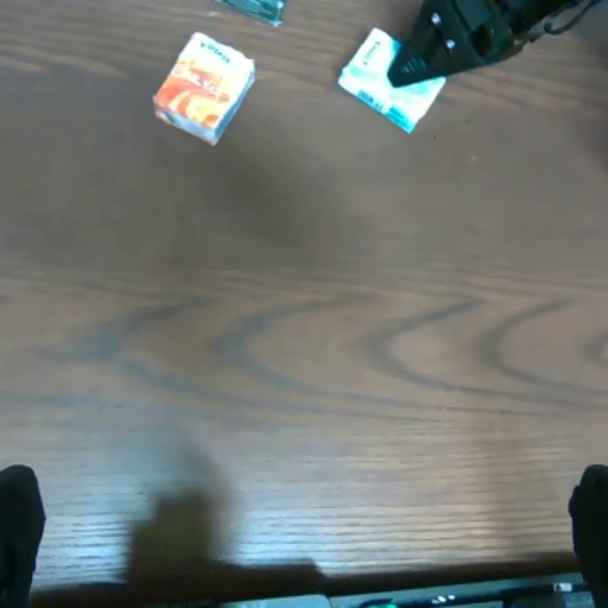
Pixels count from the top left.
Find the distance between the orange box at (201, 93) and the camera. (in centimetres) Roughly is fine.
About 41 cm

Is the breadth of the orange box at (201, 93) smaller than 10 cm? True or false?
True

